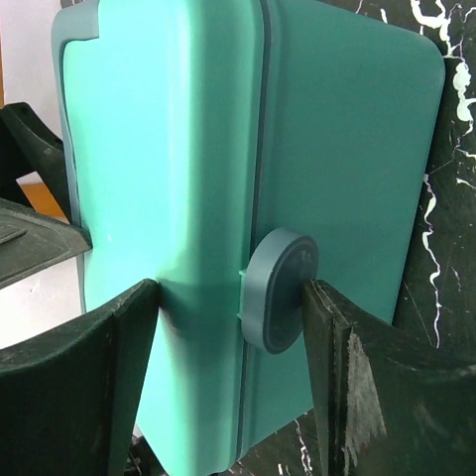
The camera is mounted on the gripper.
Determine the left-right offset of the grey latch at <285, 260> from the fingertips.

right 19 millimetres

